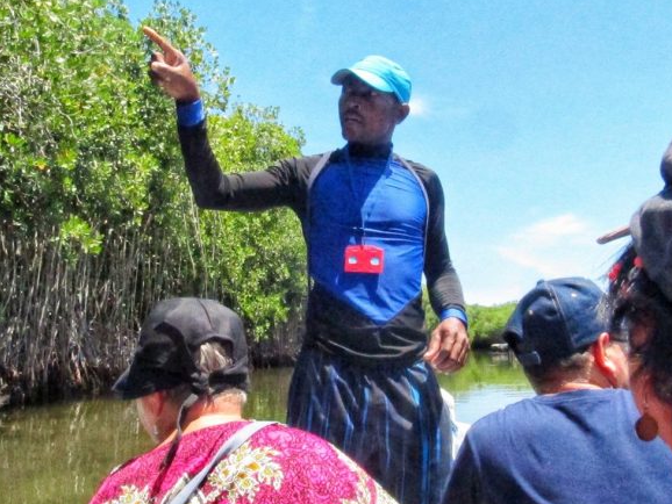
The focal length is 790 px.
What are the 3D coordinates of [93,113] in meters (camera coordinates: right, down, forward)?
(-2.90, -1.66, 9.33)

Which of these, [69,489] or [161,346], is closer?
[161,346]

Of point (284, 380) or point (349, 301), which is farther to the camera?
point (284, 380)

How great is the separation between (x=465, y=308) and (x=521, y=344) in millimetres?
798

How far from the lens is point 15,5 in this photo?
7.97 m

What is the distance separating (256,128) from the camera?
24111 millimetres

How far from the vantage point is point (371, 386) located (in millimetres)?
2483

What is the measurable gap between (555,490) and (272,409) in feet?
38.5

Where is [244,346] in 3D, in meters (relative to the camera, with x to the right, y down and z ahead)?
(-0.22, 0.22, 1.86)

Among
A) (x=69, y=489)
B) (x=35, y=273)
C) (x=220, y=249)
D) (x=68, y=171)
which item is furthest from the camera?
(x=220, y=249)

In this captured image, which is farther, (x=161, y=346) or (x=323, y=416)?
(x=323, y=416)

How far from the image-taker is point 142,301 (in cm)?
1727

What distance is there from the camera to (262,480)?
1558 millimetres

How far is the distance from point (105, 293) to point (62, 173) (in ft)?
20.1

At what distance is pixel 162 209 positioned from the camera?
50.1 ft

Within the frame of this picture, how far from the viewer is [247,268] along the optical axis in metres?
20.1

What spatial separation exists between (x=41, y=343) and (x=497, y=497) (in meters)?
13.0

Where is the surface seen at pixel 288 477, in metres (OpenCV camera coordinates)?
(-0.09, 0.45, 1.57)

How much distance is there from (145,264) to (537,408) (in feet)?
51.5

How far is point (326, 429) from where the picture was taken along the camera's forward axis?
248 cm

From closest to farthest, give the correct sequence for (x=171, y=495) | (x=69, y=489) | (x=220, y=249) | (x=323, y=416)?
(x=171, y=495)
(x=323, y=416)
(x=69, y=489)
(x=220, y=249)

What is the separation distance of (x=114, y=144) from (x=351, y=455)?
9.54 metres

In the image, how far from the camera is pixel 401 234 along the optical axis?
2.64m
